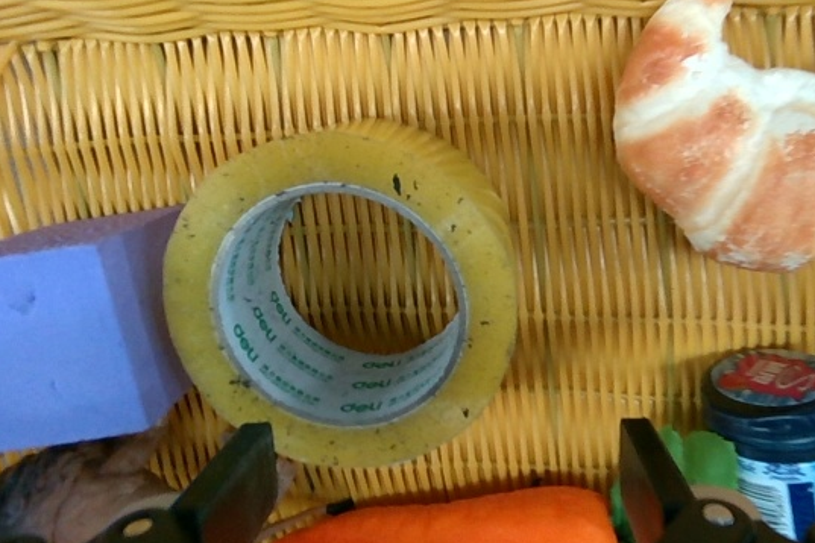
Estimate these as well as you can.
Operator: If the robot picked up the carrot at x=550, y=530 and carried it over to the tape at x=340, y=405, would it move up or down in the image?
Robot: Up
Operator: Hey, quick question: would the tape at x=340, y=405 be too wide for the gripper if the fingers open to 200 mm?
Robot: No
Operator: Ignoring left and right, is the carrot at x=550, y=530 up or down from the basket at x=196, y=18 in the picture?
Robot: Down
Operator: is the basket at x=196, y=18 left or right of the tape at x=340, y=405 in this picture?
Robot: Left
